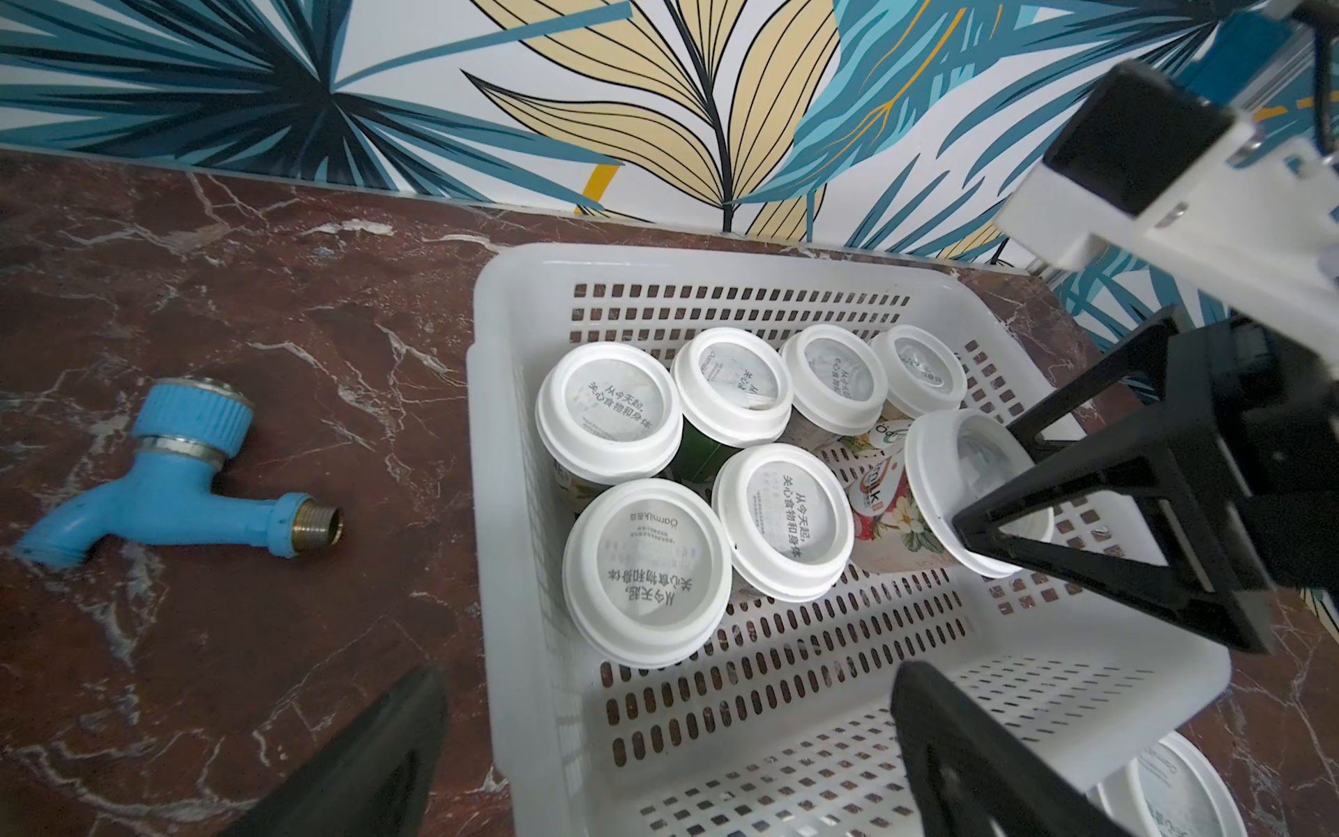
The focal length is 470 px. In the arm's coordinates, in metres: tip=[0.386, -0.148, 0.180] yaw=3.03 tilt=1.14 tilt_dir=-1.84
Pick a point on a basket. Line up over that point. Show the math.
Basket: pixel (493, 406)
Where the gripper would land: (556, 743)
Offset right in the image ≈ -0.052 m
Offset up in the image ≈ 0.095 m
Image right, in the arm's axes = (cos(yaw), sin(yaw)) = (cos(3.03), sin(3.03)) = (-0.994, 0.111)
Image up, in the arm's axes = (-sin(yaw), cos(yaw)) = (-0.111, -0.994)
Move = offset right * image right + offset up * image up = -0.052 * (-0.994, 0.111) + 0.095 * (-0.111, -0.994) = (0.041, -0.100) m
Target = tip + move = (0.386, -0.148) + (0.041, -0.100) = (0.427, -0.248) m
Length of the move = sqrt(0.041^2 + (-0.100)^2) = 0.108 m
Lined up before moving (within 0.02 m)? 0.108 >= 0.02, so no
